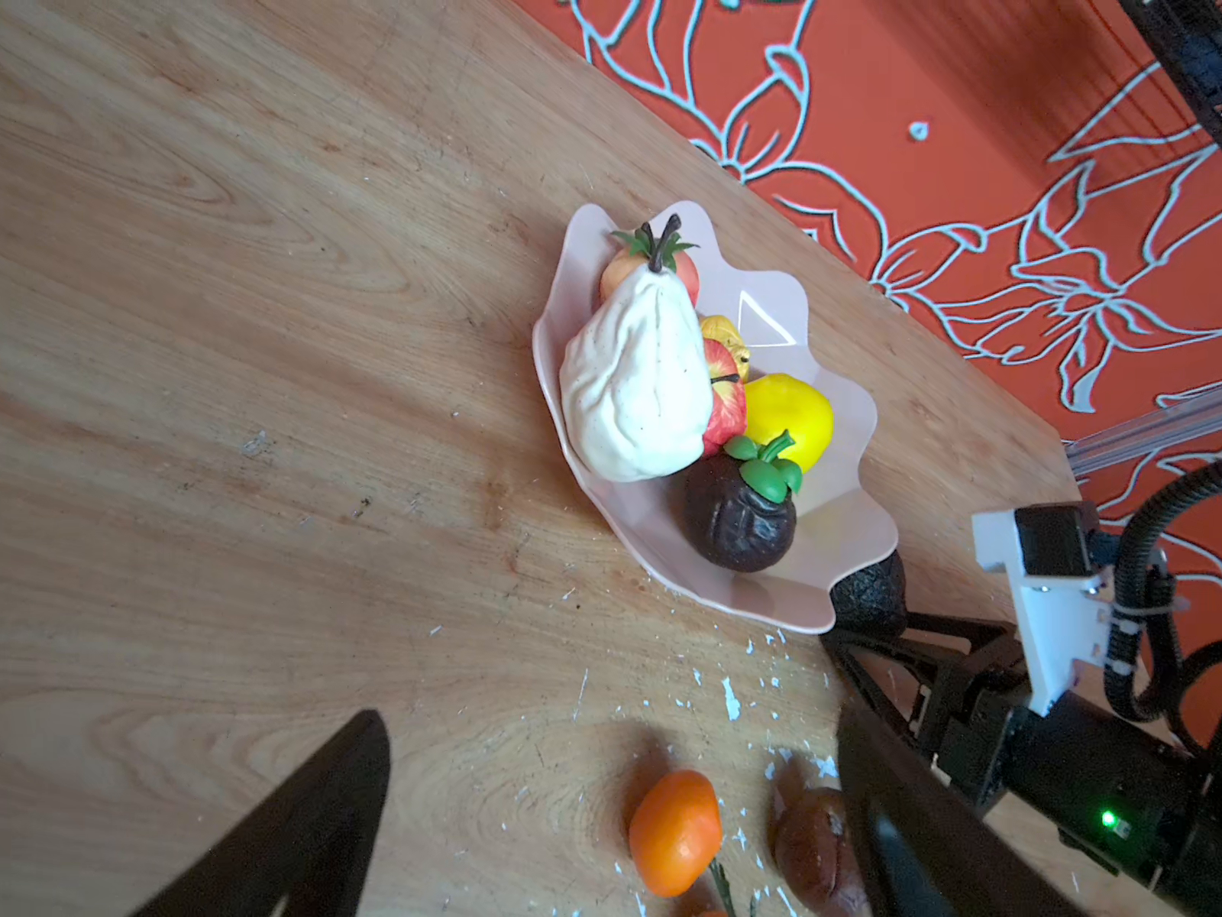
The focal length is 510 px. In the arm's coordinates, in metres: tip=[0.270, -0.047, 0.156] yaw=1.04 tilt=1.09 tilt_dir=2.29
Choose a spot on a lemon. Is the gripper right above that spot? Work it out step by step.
Lemon: at (783, 403)
Spot straight below the gripper: (419, 751)
Error right in the image ≈ 0.164 m
Error up in the image ≈ 0.168 m
Image right, in the arm's axes = (cos(yaw), sin(yaw)) = (cos(1.04), sin(1.04)) = (0.506, 0.862)
Image up, in the arm's axes = (-sin(yaw), cos(yaw)) = (-0.862, 0.506)
Move = error right · image right + error up · image up = 0.164 · (0.506, 0.862) + 0.168 · (-0.862, 0.506) = (-0.062, 0.226) m
New position = tip + move = (0.270, -0.047) + (-0.062, 0.226) = (0.208, 0.179) m
Length of the move = √((-0.062)² + 0.226²) = 0.234 m
Lined up (within 0.02 m)? 0.234 ≥ 0.02, so no
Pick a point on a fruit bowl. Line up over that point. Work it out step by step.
Fruit bowl: at (845, 526)
Spot straight below the gripper: (419, 751)
Error right in the image ≈ 0.223 m
Error up in the image ≈ 0.114 m
Image right, in the arm's axes = (cos(yaw), sin(yaw)) = (cos(1.04), sin(1.04)) = (0.506, 0.862)
Image up, in the arm's axes = (-sin(yaw), cos(yaw)) = (-0.862, 0.506)
Move = error right · image right + error up · image up = 0.223 · (0.506, 0.862) + 0.114 · (-0.862, 0.506) = (0.015, 0.250) m
New position = tip + move = (0.270, -0.047) + (0.015, 0.250) = (0.285, 0.203) m
Length of the move = √(0.015² + 0.250²) = 0.250 m
Already lined up (within 0.02 m)? 0.250 ≥ 0.02, so no
